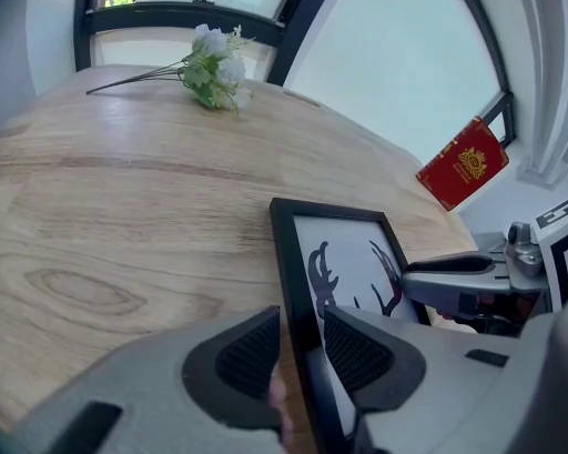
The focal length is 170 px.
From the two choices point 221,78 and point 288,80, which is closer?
point 221,78

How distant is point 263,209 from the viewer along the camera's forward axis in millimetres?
152

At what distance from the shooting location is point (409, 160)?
0.553 meters

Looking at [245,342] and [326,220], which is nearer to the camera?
[245,342]

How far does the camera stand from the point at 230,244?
0.124m

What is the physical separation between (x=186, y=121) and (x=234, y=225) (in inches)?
6.74

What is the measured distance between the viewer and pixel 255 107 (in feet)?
0.896

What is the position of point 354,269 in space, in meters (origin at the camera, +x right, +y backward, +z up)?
(0.063, -0.140, -0.038)

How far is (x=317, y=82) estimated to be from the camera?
2.225 ft

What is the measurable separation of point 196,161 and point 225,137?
2.39 inches

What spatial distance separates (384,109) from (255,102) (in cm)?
96.7

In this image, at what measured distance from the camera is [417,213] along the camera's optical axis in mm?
283

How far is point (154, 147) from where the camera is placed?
0.146 metres

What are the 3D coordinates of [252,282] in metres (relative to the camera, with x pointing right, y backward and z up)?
(-0.023, -0.115, -0.039)

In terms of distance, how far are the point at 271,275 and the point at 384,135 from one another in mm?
1288

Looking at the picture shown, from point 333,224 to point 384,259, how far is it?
0.067m

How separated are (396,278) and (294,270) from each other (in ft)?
0.366

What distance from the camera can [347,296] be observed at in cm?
12.8

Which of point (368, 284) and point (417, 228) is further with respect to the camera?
point (417, 228)

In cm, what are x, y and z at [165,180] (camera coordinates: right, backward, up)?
(-10.6, -13.2, 4.1)

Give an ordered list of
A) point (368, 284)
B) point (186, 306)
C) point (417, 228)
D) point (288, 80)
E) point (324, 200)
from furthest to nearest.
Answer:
point (288, 80)
point (417, 228)
point (324, 200)
point (368, 284)
point (186, 306)

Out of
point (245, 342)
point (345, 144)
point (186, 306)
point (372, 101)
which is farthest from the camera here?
point (372, 101)

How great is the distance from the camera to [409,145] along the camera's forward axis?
1.039 m
